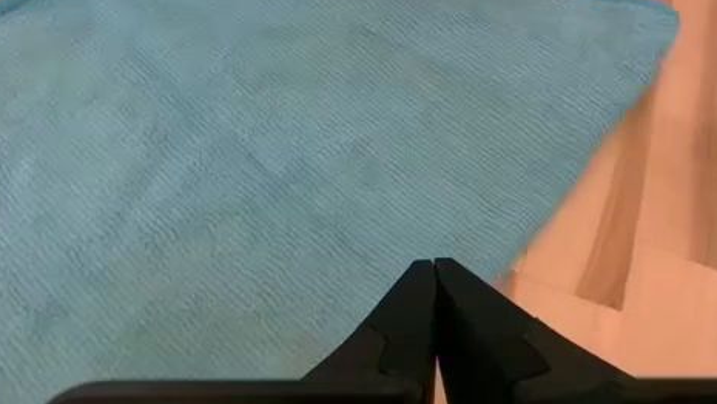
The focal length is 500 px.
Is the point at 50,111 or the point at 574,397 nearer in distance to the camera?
the point at 574,397

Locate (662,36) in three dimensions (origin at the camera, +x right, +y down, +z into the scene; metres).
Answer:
(0.127, -0.069, 0.199)

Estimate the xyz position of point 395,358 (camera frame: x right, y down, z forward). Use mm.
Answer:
(5, 20, 63)

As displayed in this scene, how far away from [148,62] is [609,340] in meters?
0.184

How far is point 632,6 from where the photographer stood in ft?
0.672

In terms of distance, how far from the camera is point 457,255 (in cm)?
16.1

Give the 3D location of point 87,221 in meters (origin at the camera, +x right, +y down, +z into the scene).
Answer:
(-0.085, 0.006, 0.161)

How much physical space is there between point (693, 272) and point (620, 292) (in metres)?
0.028

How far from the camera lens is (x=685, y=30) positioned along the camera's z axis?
0.660 feet

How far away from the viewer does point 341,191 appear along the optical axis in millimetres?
167

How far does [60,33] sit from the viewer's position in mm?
187

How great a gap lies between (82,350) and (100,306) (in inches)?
0.51

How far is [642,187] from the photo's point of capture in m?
0.174

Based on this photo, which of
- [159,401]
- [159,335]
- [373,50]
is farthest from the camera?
[373,50]

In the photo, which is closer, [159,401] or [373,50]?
[159,401]

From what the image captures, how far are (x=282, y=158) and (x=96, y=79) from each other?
0.241 ft

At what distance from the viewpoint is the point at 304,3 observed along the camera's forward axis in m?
0.197

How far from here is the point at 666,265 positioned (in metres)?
0.163

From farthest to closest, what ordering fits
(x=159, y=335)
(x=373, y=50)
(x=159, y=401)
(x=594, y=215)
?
(x=373, y=50)
(x=594, y=215)
(x=159, y=335)
(x=159, y=401)

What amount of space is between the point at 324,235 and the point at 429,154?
0.152 feet

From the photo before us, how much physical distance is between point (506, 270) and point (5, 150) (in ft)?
0.555

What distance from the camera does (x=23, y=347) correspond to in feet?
0.481
